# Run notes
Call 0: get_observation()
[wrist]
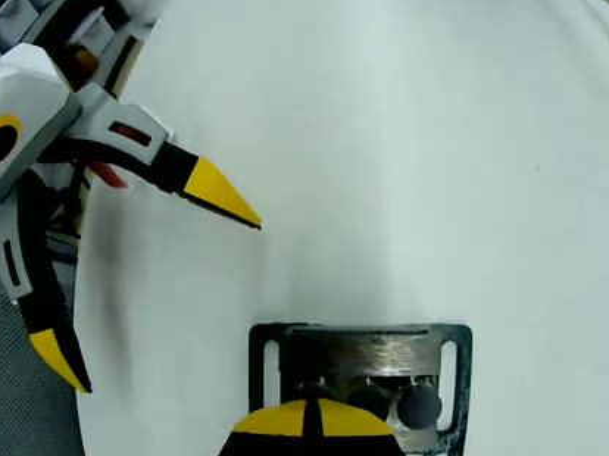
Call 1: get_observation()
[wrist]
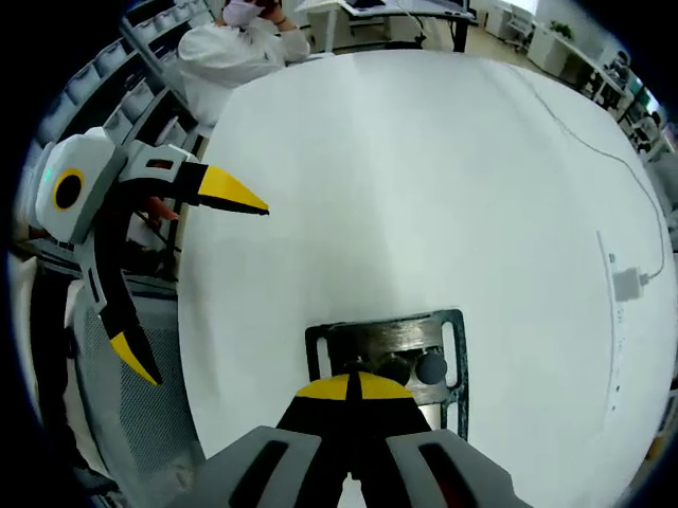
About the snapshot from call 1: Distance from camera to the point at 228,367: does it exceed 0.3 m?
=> nope
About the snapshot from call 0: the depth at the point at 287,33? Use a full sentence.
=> Looking through the camera, the point at 287,33 is about 0.26 m away.
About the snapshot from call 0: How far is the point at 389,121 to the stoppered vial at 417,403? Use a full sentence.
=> The point at 389,121 and the stoppered vial at 417,403 sit about 0.18 m from each other.
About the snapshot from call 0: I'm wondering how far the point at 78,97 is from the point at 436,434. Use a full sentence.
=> The estimated distance from the point at 78,97 to the point at 436,434 is 0.25 m.
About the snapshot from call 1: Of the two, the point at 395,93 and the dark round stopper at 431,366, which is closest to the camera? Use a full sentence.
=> Of the dark round stopper at 431,366 and the point at 395,93, the one nearer the lens is the dark round stopper at 431,366.
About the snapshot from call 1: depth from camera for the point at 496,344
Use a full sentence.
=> The distance between the lens and the point at 496,344 is 0.17 m.
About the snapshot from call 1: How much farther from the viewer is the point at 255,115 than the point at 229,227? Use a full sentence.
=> Taking the point at 229,227 as the reference, the point at 255,115 is farther away by 0.05 m.
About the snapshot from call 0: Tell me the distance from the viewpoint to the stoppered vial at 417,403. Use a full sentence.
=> From the lens, the stoppered vial at 417,403 is about 0.11 m away.
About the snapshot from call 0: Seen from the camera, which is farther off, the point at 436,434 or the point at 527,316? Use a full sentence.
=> Between the point at 527,316 and the point at 436,434, the one that lies farther from the camera is the point at 527,316.
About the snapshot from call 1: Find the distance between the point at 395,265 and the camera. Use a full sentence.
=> The distance between the lens and the point at 395,265 is 0.20 m.
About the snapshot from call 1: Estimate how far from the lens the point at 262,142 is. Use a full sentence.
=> Seen from the camera, the point at 262,142 lies at a depth of 0.26 m.
